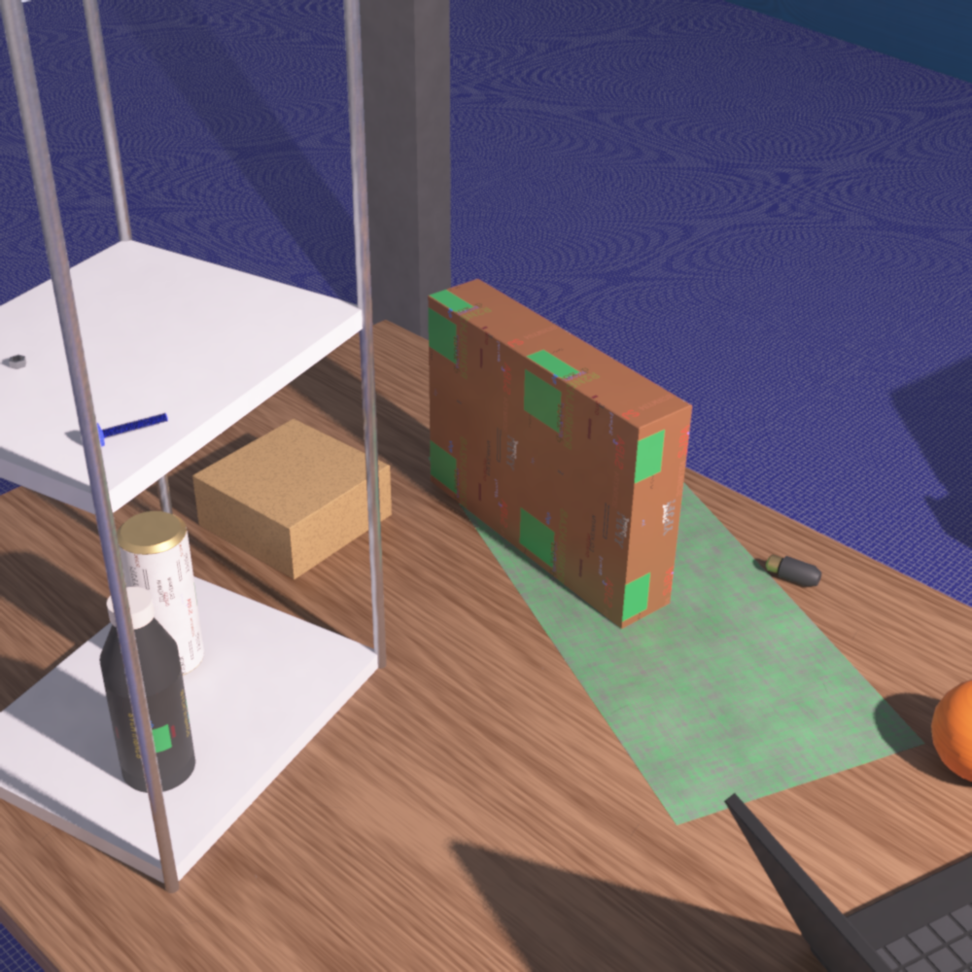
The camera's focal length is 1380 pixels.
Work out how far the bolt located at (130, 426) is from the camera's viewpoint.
It's 81 cm away.
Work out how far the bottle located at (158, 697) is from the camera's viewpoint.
It's 96 cm away.
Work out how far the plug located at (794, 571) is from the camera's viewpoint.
It's 123 cm away.
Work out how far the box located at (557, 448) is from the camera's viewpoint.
It's 117 cm away.
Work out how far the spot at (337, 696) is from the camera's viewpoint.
It's 110 cm away.
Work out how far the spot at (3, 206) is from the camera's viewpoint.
It's 373 cm away.
